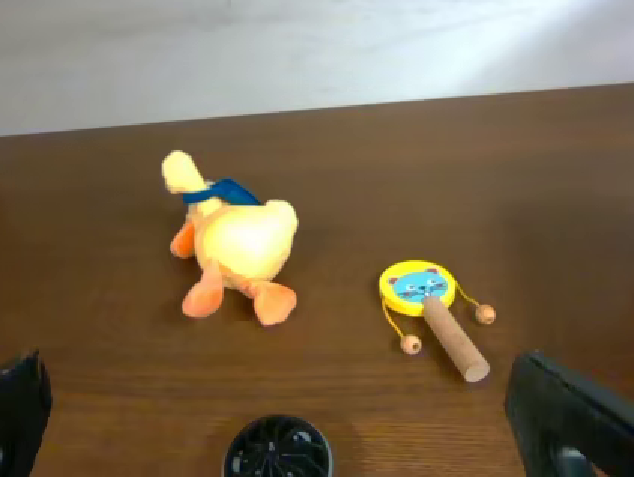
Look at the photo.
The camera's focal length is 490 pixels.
1. to avoid bumping into the yellow plush duck, should the gripper go left or right?
right
2. Seen from the wrist camera, is moving the small wooden rattle drum toward the yellow plush duck a move to the right or to the left?
left
